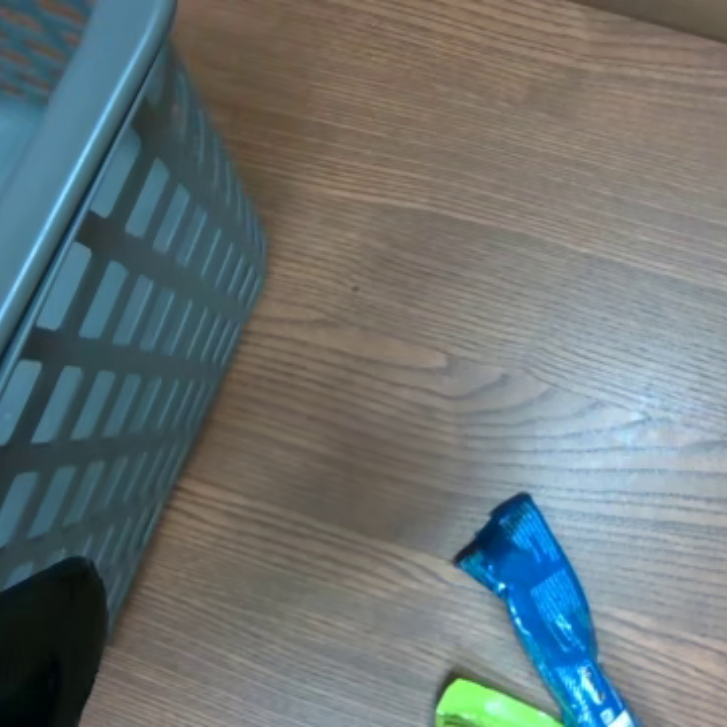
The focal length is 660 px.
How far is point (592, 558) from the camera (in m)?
0.406
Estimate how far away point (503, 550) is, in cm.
38.4
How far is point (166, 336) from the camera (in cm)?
27.5
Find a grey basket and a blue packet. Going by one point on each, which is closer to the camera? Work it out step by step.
Grey basket: pixel (29, 243), depth ≈ 14.3 cm
Blue packet: pixel (513, 558), depth ≈ 38.1 cm
Compare the depths: 14.3 < 38.1
Closer to the camera: grey basket
